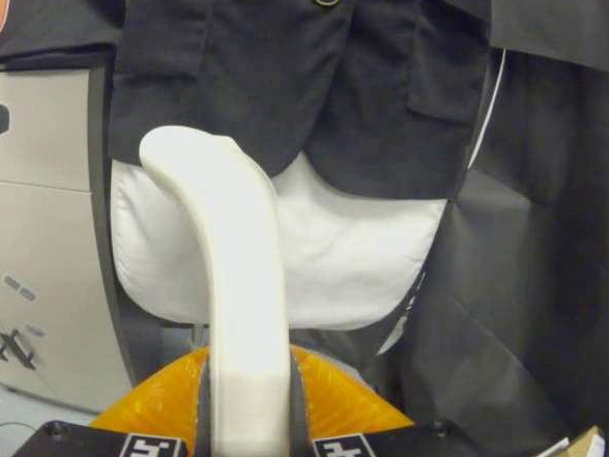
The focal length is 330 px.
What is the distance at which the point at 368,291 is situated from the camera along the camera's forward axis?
34.3cm

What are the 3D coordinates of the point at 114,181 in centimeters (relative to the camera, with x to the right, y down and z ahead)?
(-15.7, -4.4, 24.3)

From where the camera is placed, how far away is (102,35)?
0.627ft

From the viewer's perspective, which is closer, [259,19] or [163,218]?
[259,19]

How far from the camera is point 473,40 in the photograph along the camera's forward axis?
0.793 ft

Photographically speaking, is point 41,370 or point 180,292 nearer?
point 180,292

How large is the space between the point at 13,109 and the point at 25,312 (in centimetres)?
35.3

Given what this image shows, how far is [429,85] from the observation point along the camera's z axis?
25.8cm

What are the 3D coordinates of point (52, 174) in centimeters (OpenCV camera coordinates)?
(-24.4, -6.0, 25.4)

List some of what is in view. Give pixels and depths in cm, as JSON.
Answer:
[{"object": "hanging black buttoned jacket", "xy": [288, 16], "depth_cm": 21.0}, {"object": "white curved plastic steamer handle", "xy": [241, 295], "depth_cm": 11.7}]

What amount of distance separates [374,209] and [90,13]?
35.7cm

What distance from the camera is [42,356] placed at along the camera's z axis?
42.7 centimetres

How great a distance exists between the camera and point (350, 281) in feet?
1.08

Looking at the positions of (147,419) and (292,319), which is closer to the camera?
(147,419)

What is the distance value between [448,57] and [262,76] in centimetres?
17.7

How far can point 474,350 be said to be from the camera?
83.2 cm

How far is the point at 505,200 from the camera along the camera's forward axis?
31.04 inches

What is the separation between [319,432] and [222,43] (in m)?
0.27
